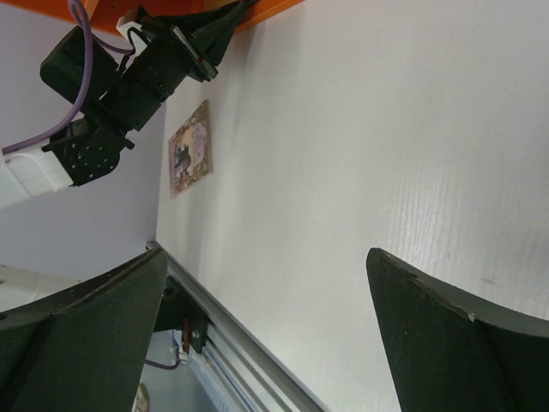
Input: In this picture, how far from the camera is the pinkish book near (x=191, y=148)?
(1) 62.1 centimeters
(2) 611.7 centimeters
(3) 133.2 centimeters
(4) 285.4 centimeters
Output: (1)
Input: Compute the depth of the spot at pixel (x=304, y=290) in camera coordinates.
(1) 68.2 centimeters
(2) 35.6 centimeters
(3) 18.5 centimeters
(4) 130.7 centimeters
Output: (2)
Input: Find the distance between the spot at pixel (x=212, y=281) and the camera.
(1) 98.8 centimeters
(2) 54.2 centimeters
(3) 29.7 centimeters
Output: (2)
Input: From this vantage point, how far off is the spot at pixel (x=216, y=132)?
(1) 96.2 centimeters
(2) 53.8 centimeters
(3) 171.8 centimeters
(4) 30.1 centimeters
Output: (2)
Input: Say whether the spot at pixel (x=521, y=183) is located less than 8 centimeters from the camera that shot this.
(1) Yes
(2) No
Output: (2)
Input: How far off is the spot at pixel (x=220, y=290) from whoever took this picture?
(1) 159.6 centimeters
(2) 90.9 centimeters
(3) 29.5 centimeters
(4) 51.8 centimeters
Output: (4)
Input: Let me know the depth of the spot at pixel (x=270, y=388).
(1) 80.0 centimeters
(2) 319.2 centimeters
(3) 159.8 centimeters
(4) 40.1 centimeters
Output: (4)
